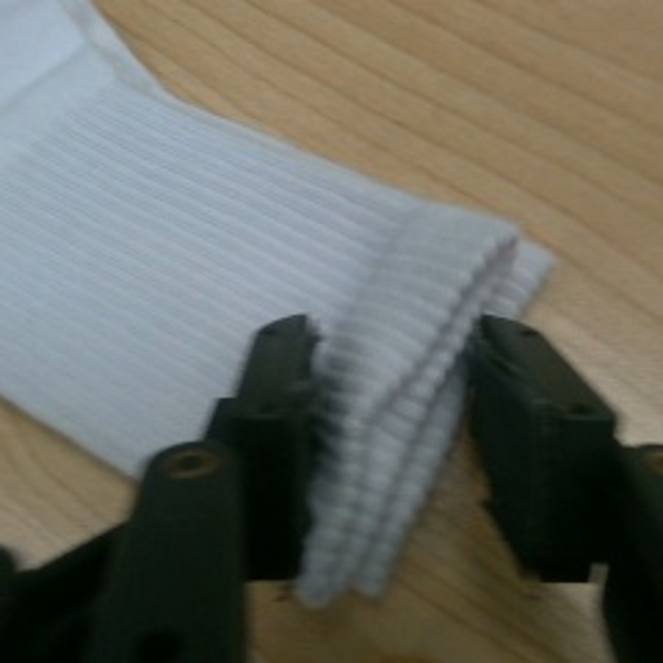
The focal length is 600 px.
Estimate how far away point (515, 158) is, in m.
0.132
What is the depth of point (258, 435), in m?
0.071
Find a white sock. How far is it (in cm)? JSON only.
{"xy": [42, 227], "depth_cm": 12.3}
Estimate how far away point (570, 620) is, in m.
0.103
